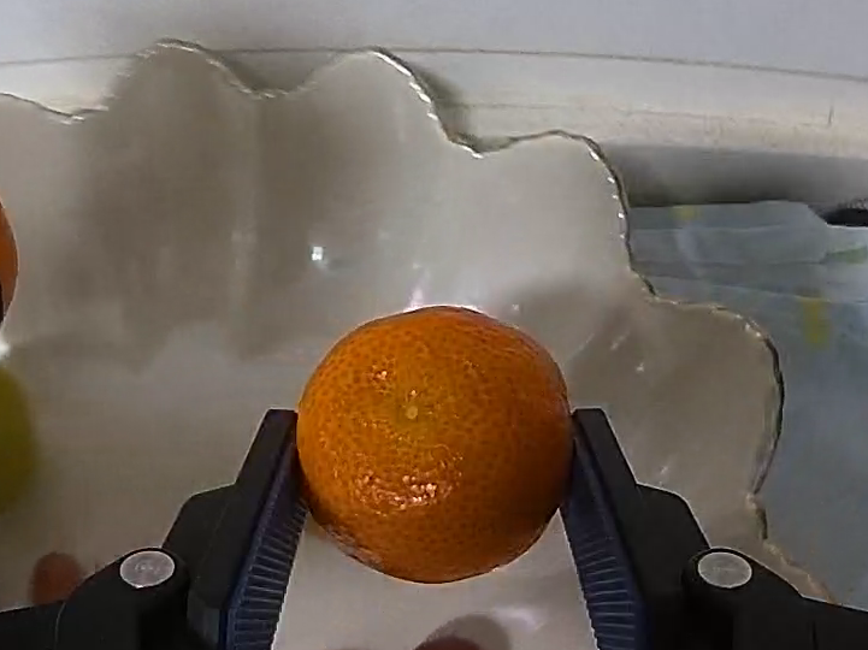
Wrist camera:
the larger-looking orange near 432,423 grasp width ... 0.040 metres
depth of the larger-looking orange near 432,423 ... 0.099 metres
